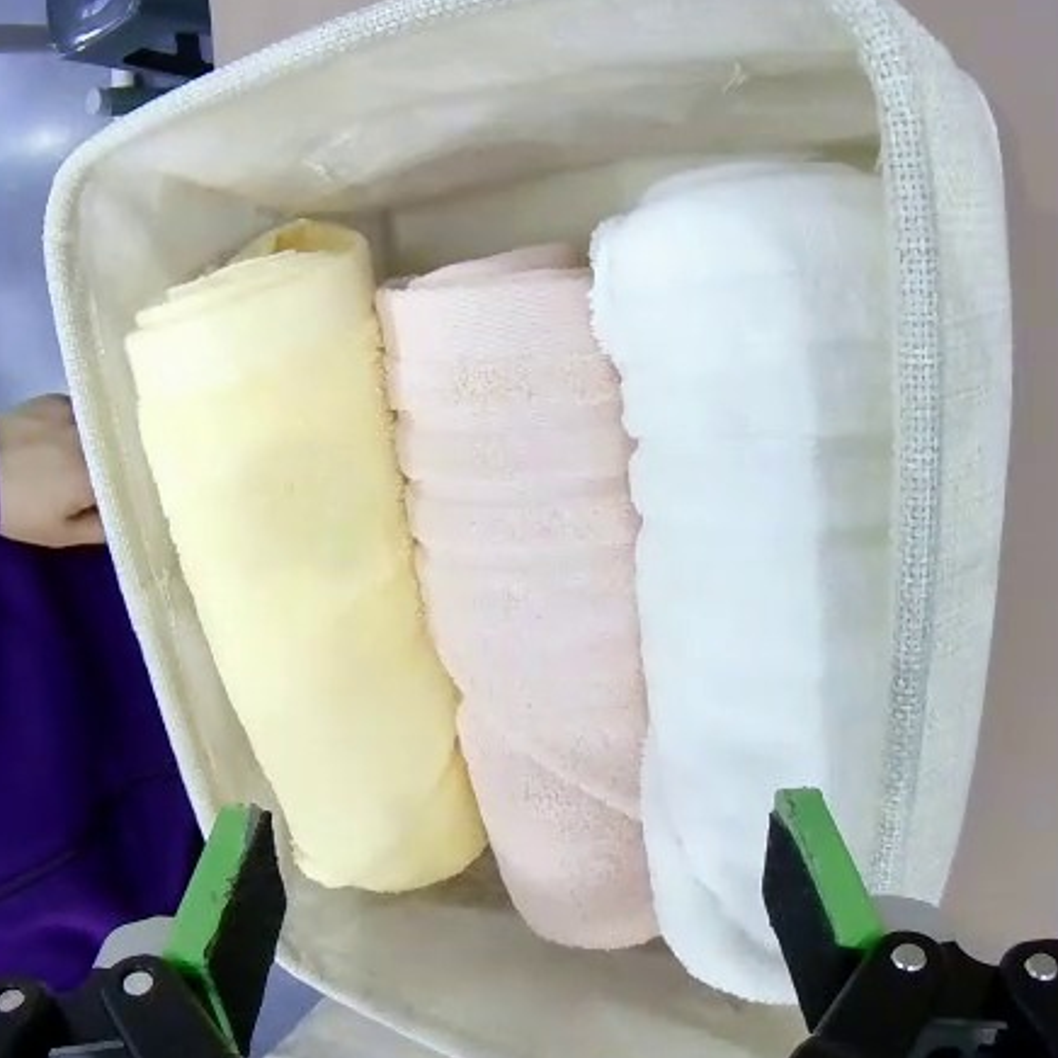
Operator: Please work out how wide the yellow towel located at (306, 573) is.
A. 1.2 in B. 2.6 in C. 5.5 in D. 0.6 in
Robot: B. 2.6 in
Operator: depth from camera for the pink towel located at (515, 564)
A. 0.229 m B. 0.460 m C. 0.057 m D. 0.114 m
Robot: A. 0.229 m
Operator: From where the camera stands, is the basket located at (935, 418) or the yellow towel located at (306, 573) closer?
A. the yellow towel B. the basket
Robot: B. the basket
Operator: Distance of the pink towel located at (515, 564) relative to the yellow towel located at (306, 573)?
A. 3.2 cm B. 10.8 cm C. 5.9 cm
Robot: C. 5.9 cm
